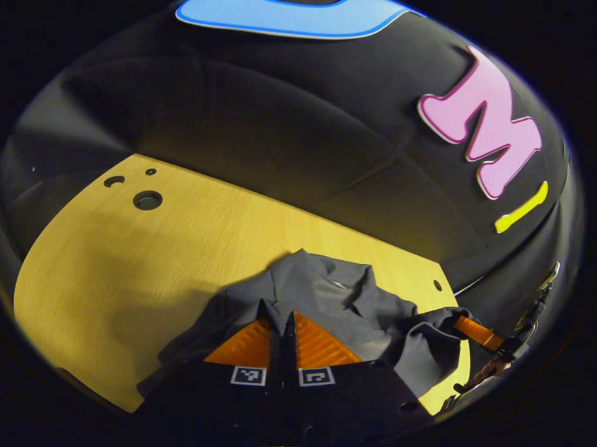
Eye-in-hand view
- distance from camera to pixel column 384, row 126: 25 centimetres
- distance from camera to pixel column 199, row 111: 24 centimetres
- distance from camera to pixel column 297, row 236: 38 centimetres
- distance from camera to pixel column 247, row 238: 32 centimetres
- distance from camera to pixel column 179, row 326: 17 centimetres
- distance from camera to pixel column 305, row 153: 31 centimetres
